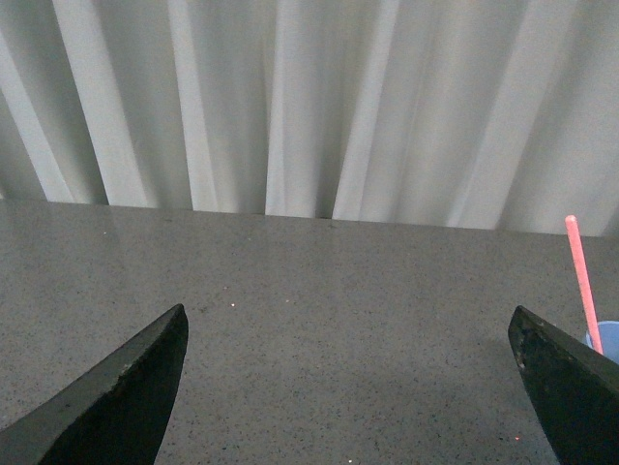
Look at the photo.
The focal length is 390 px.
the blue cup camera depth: 333 millimeters
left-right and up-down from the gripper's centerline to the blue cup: 253 millimeters to the right, 166 millimeters down
